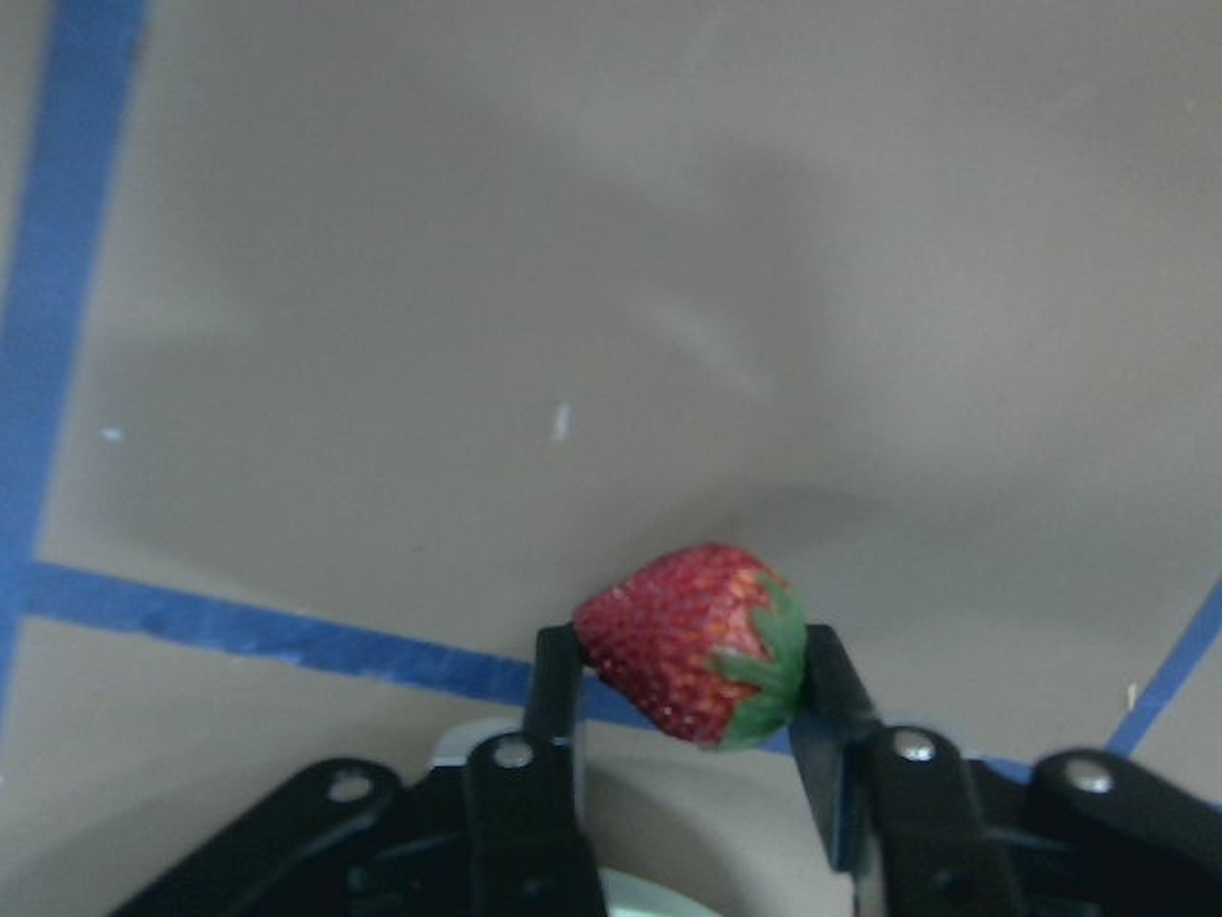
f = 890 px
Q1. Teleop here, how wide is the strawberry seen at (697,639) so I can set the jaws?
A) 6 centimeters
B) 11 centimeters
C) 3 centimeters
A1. C) 3 centimeters

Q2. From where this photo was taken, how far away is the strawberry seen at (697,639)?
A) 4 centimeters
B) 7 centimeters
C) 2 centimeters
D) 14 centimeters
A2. D) 14 centimeters

